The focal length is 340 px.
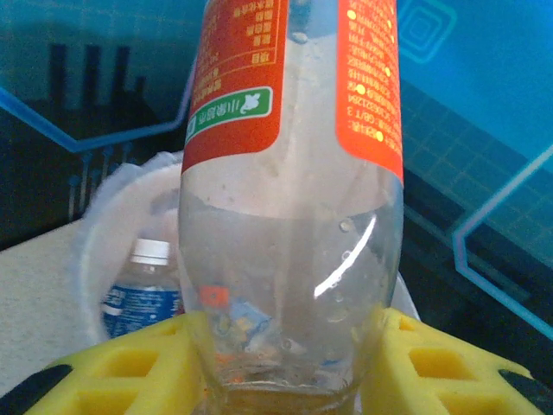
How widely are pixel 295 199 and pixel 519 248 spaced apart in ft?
1.951

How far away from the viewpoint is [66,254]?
509 millimetres

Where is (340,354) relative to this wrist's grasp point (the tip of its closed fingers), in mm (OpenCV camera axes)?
(11, -5, -28)

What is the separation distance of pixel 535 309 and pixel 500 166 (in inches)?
9.86

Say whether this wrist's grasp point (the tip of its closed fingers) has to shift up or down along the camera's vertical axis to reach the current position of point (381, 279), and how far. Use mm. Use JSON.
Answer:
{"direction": "up", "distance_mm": 19}

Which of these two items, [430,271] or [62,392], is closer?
[62,392]

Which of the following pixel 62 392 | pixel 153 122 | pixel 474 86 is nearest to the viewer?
pixel 62 392

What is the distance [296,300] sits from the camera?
0.064 m

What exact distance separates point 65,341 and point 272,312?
0.474 meters

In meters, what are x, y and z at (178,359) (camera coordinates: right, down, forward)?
(-0.019, 0.030, 0.065)

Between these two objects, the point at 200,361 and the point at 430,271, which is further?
the point at 430,271

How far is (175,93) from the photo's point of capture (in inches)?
22.75

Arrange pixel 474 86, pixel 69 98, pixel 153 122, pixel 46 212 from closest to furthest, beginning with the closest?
pixel 69 98 < pixel 474 86 < pixel 46 212 < pixel 153 122

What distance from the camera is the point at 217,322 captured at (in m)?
0.067

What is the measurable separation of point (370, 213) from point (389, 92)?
1.23 inches

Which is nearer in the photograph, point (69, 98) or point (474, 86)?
point (69, 98)

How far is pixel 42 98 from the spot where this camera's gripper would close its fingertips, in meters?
0.438

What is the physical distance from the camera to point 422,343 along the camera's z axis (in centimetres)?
6.8

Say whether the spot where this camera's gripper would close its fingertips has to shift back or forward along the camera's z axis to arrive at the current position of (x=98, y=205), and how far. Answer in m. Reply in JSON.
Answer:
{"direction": "forward", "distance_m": 0.119}

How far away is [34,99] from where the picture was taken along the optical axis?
1.262 feet

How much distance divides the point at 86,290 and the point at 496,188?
55.1 cm

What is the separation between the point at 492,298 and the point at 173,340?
646 millimetres

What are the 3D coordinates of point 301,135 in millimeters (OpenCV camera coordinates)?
(5, -15, 70)

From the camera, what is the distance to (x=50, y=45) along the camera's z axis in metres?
0.362

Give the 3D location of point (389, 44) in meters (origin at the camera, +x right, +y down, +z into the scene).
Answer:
(0.028, -0.041, 0.084)

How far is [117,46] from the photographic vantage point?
0.429 metres

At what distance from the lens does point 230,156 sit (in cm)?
7.1
